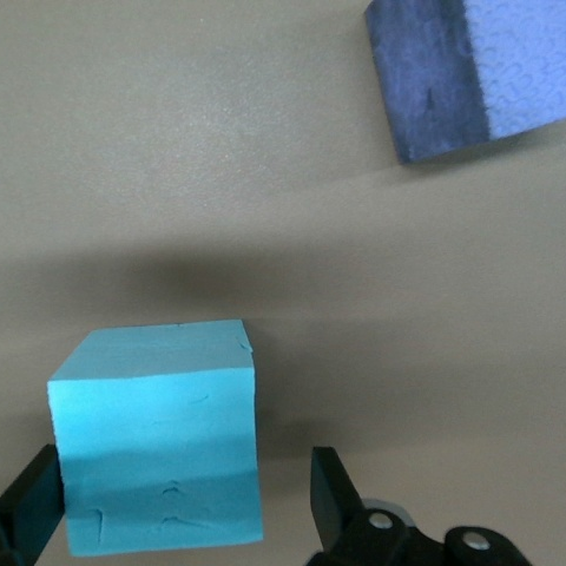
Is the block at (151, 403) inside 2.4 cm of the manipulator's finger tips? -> No
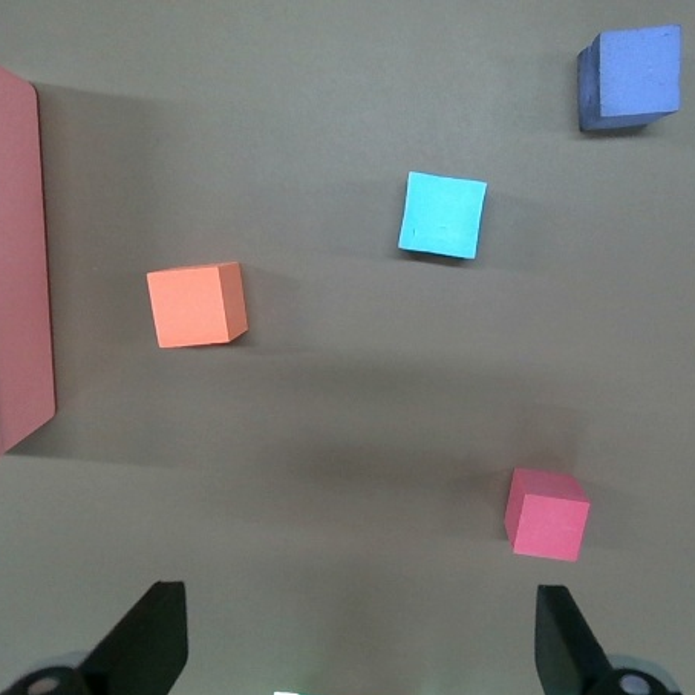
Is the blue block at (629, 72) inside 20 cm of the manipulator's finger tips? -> No
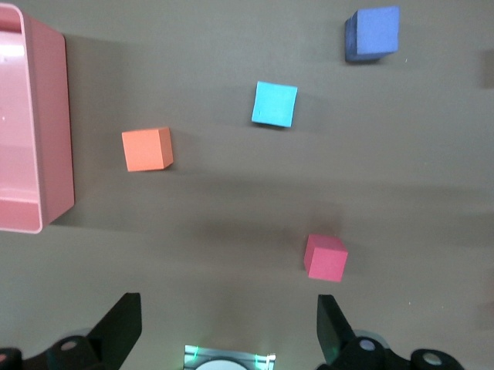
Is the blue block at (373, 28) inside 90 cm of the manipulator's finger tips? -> Yes
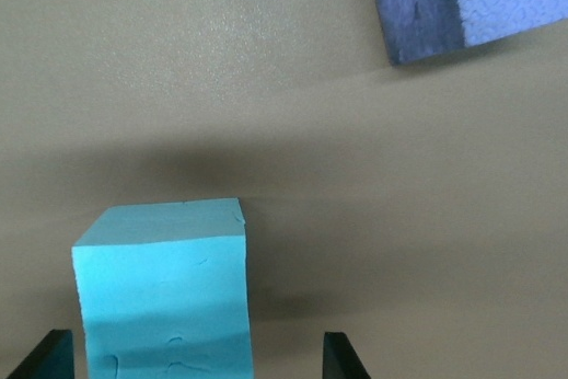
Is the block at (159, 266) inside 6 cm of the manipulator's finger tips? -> Yes
